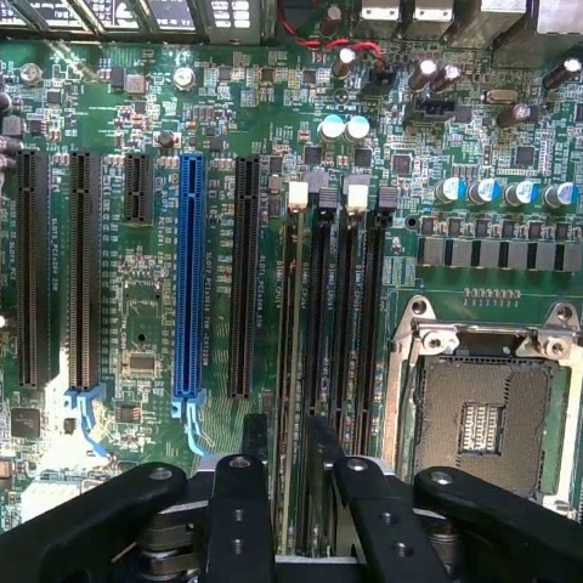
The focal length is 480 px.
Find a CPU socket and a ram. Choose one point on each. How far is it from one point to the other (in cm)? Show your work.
CPU socket: at (486, 414), depth ≈ 18.5 cm
Ram: at (289, 366), depth ≈ 18.4 cm
Offset in the image plane ≈ 7.9 cm
Depth offset = 18.5 - 18.4 = 0.1 cm
Total distance = √(offset in the image plane² + depth offset²) = √(7.9² + 0.1²) = 7.9 cm
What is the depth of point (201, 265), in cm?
17.8
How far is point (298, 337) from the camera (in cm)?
18.3
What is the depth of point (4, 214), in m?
0.18
